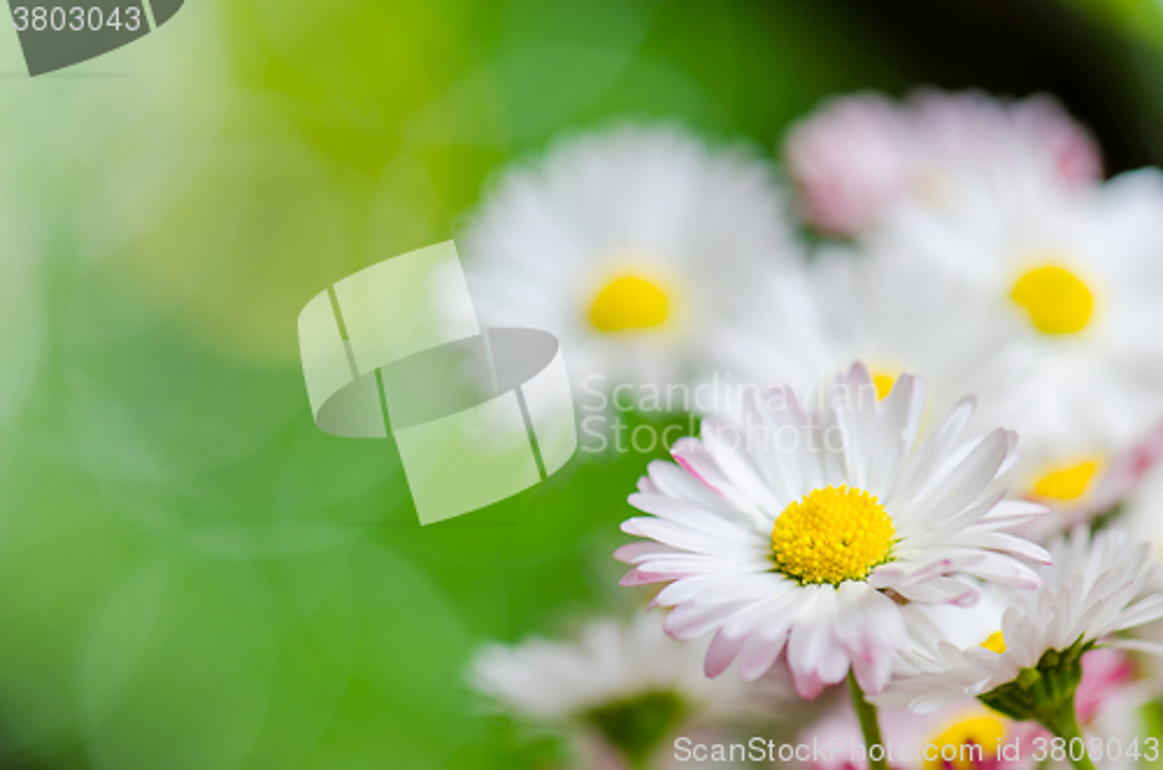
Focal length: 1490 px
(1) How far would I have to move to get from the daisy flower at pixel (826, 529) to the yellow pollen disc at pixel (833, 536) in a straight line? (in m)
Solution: 0.001m
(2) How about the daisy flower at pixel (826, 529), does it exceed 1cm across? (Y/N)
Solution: Y
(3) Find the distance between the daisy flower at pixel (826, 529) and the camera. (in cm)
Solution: 10.6cm
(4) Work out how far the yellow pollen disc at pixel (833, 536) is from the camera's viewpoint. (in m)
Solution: 0.105m
